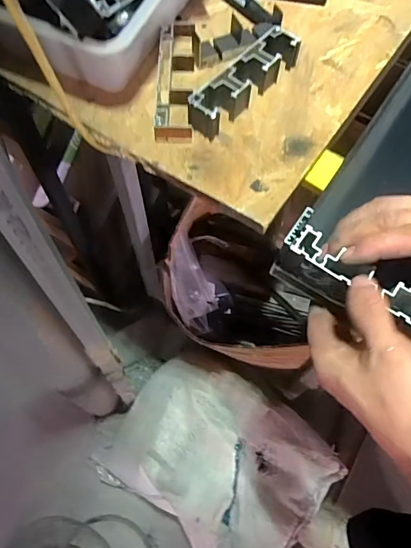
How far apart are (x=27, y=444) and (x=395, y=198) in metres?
1.16

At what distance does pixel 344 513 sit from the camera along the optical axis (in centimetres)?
108.6

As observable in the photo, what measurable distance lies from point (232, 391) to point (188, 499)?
24.4cm

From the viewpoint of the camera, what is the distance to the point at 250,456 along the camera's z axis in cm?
94.4

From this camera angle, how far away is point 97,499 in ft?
3.63

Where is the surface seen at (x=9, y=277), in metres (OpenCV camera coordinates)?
(-0.193, 0.003, 0.418)

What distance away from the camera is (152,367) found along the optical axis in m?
1.26

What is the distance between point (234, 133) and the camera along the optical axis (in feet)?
1.38

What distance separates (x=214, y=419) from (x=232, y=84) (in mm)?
746

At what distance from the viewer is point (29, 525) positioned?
105.0 centimetres

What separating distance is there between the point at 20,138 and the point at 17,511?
3.037ft

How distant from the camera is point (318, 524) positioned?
104.9 centimetres

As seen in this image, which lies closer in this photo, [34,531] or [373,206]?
[373,206]

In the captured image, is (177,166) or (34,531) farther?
(34,531)

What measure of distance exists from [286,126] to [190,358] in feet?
2.41

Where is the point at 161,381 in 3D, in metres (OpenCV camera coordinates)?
(-0.106, 0.258, 1.020)

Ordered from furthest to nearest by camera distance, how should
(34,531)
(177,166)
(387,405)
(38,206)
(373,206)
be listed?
(34,531) > (38,206) > (177,166) > (373,206) > (387,405)

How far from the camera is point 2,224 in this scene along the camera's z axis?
1.136ft

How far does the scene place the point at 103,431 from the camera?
1.14 meters

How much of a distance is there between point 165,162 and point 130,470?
2.760 feet

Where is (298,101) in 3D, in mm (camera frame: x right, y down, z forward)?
(94, -175, 442)

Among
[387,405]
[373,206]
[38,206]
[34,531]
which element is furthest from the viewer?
[34,531]

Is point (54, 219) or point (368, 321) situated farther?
point (54, 219)
